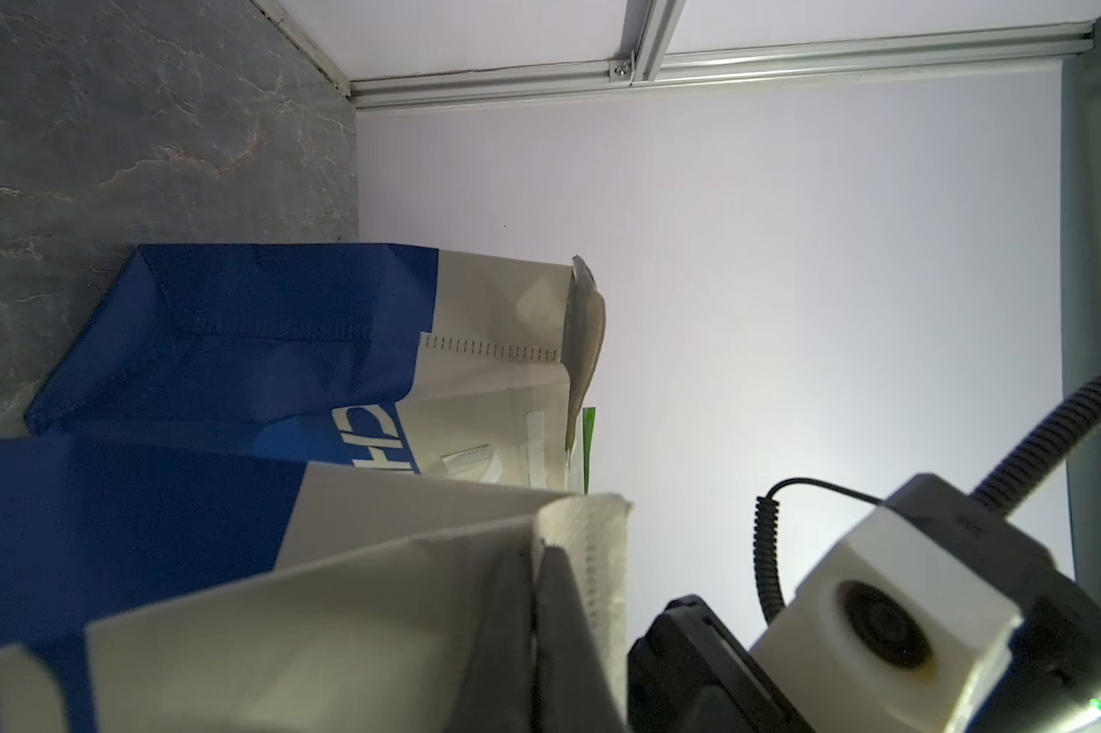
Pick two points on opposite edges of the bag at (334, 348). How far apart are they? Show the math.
True span ≈ 27.6 cm
Endpoints: (89, 323), (591, 376)
Span in the image = √((591 - 89)² + (376 - 323)²) = 505 px
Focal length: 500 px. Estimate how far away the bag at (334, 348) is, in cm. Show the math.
Distance = focal length × true span / span in the image = 500 × 27.6 / 505 = 27.3 cm
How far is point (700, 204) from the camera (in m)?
0.68
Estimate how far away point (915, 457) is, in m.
0.67
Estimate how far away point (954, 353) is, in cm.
66.2
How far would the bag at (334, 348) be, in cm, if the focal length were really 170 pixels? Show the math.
Distance = focal length × true span / span in the image = 170 × 27.6 / 505 = 9.3 cm
